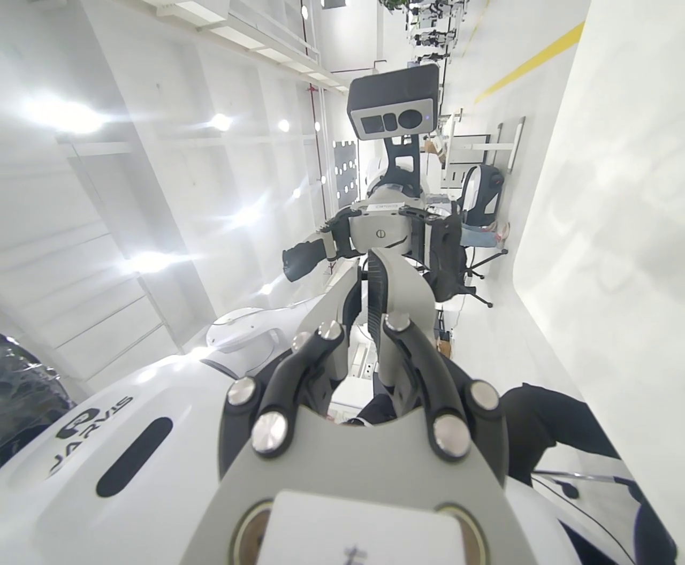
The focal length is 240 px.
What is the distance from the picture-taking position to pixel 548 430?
0.658 m

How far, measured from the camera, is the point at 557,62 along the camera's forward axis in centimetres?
166.5

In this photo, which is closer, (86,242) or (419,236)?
(419,236)

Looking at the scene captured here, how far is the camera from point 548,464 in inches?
51.02

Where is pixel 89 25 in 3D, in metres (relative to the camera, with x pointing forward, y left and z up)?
(2.641, 3.100, 2.709)

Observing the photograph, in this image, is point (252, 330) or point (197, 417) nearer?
point (197, 417)

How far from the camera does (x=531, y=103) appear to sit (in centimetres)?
201.9

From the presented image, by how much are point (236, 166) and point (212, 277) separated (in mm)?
2008

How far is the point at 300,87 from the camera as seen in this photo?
572.3cm

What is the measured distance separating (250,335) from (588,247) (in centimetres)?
55.8

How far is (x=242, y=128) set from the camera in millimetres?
4399

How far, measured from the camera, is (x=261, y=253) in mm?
4964

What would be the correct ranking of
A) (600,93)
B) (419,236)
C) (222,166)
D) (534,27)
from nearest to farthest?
(419,236) → (600,93) → (534,27) → (222,166)

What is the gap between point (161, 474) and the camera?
249 mm

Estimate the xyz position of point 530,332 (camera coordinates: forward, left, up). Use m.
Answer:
(1.773, -1.244, -0.508)

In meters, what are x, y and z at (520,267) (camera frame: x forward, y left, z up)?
(0.461, -0.305, -0.007)

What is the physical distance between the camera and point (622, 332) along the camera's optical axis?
0.768ft

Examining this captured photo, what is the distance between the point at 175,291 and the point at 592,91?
5073 millimetres

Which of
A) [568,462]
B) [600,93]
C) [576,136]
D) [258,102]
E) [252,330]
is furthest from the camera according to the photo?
[258,102]

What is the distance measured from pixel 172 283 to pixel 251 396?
496.4cm

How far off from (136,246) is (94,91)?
6.159 feet

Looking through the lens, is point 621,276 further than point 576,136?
No

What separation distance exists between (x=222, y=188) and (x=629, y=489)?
520.9 centimetres
